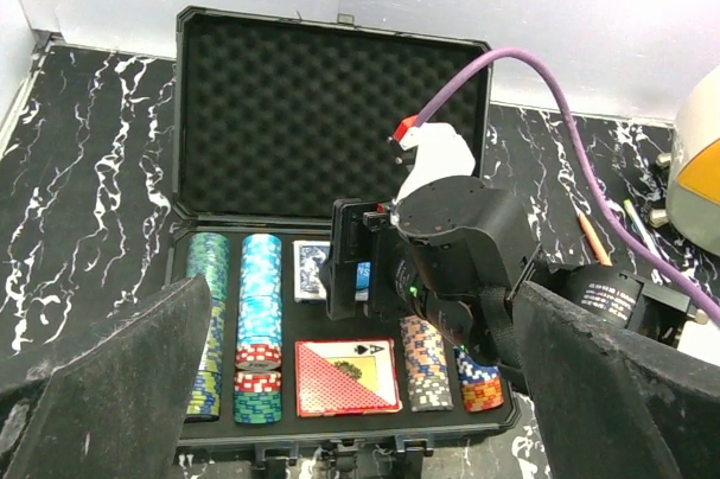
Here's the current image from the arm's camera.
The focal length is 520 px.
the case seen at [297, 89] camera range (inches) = 21.4
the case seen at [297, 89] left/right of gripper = left
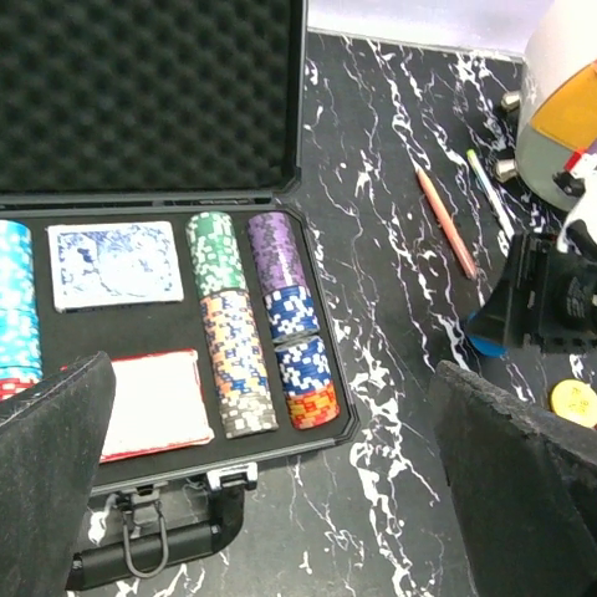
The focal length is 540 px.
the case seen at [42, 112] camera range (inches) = 15.8
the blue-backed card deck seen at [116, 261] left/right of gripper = left
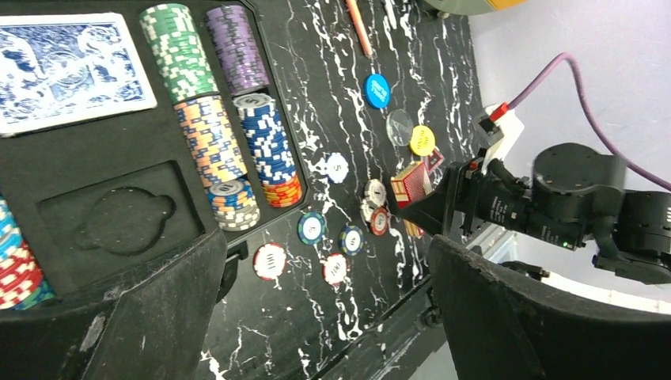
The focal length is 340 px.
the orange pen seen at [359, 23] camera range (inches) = 18.6
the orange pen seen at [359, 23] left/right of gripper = right
